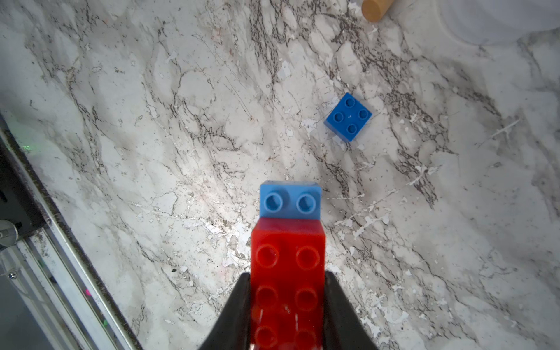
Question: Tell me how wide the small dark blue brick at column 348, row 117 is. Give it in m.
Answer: 0.032m.

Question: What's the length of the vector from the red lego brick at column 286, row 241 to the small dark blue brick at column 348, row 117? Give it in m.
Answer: 0.146m.

